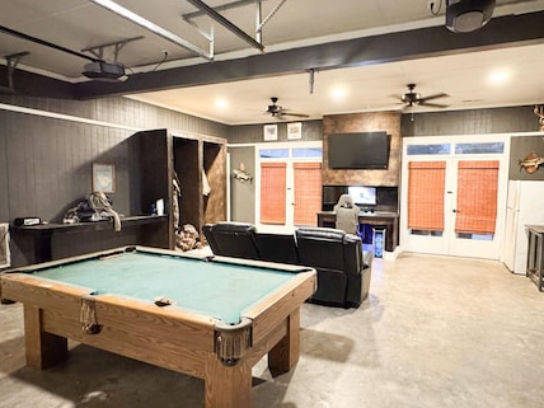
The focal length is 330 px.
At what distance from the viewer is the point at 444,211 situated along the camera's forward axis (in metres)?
6.46

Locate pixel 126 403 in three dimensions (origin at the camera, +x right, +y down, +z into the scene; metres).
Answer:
(-0.96, 1.35, 2.36)

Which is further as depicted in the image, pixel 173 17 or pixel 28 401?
pixel 173 17

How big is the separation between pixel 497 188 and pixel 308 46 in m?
4.88

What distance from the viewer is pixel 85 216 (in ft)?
17.4

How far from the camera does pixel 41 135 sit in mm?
5145

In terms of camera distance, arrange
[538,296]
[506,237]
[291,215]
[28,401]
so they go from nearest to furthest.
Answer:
[28,401] < [538,296] < [506,237] < [291,215]

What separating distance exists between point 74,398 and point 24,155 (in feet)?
12.4

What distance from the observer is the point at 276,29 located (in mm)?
3340

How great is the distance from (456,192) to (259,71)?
480 cm

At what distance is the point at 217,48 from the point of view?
12.9 feet

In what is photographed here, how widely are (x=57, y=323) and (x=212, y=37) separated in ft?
9.40

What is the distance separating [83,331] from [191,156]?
4.94 metres

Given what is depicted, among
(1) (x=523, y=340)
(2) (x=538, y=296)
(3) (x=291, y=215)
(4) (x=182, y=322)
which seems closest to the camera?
(4) (x=182, y=322)

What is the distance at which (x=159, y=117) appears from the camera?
22.7ft

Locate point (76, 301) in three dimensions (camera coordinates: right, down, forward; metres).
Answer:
(-1.26, 0.65, 2.34)

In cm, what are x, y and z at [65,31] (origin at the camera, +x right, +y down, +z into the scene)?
(-213, -181, 372)

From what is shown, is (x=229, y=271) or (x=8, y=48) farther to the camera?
(x=8, y=48)

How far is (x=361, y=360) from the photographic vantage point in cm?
273

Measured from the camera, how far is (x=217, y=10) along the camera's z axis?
3051mm

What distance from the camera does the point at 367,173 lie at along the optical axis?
22.3 ft

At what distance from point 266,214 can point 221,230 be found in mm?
4415

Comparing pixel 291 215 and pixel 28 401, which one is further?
pixel 291 215
